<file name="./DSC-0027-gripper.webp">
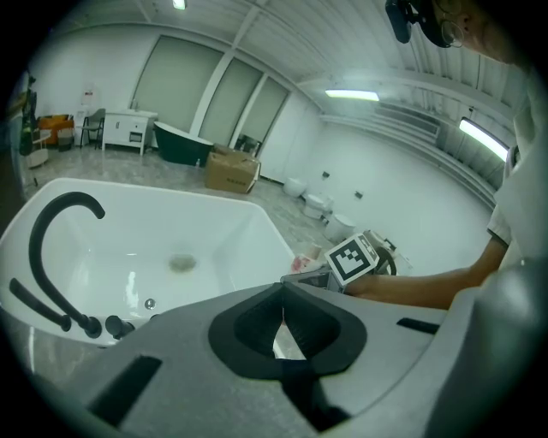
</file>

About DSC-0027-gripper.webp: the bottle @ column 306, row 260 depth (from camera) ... 0.3 m
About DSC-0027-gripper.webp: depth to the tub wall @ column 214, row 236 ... 0.9 m
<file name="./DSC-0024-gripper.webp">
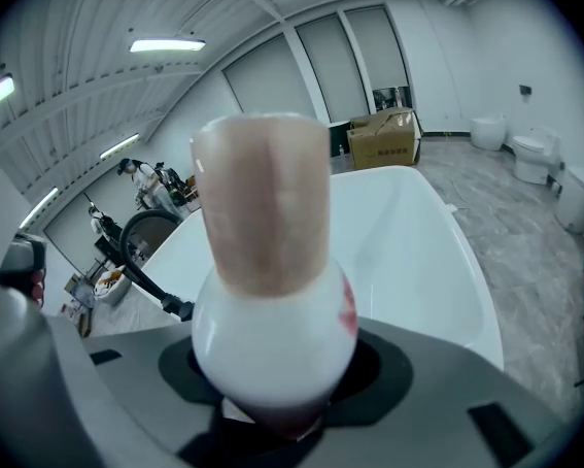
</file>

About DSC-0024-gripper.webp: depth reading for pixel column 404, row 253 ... 0.5 m
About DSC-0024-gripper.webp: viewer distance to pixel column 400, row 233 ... 0.6 m
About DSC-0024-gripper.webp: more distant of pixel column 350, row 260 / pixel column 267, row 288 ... pixel column 350, row 260
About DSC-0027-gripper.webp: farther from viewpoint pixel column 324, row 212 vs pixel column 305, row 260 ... pixel column 324, row 212
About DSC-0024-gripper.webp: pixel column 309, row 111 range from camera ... 2.8 m
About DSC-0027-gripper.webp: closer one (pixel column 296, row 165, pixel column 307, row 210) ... pixel column 307, row 210
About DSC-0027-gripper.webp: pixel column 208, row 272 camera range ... 0.8 m
